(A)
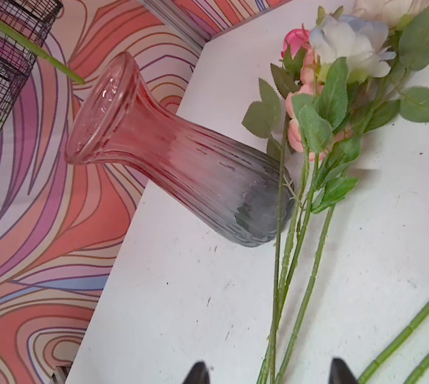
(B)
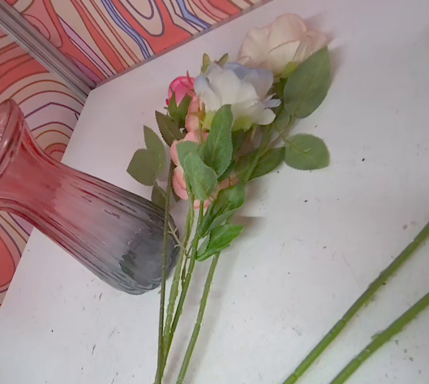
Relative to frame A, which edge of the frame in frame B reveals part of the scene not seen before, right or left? Right.
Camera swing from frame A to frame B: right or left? Right.
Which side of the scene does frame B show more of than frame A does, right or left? Right.
